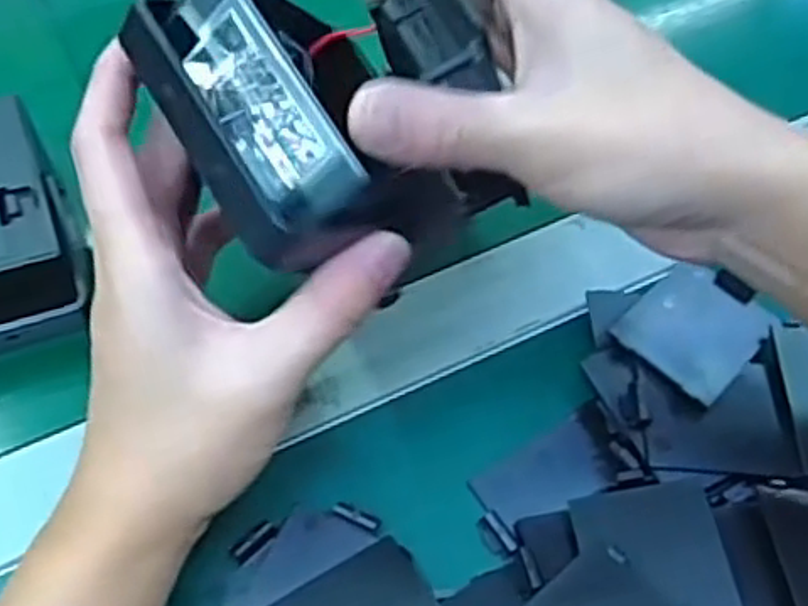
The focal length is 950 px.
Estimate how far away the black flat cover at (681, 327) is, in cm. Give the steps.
Endpoints: (644, 291), (746, 367)
Physical span ≈ 4.8 cm
Span in pixels = √((746 − 644)² + (367 − 291)²) = 127 px
Distance = focal length × physical span ÷ span in pixels = 950 × 4.8 ÷ 127 = 35.9 cm
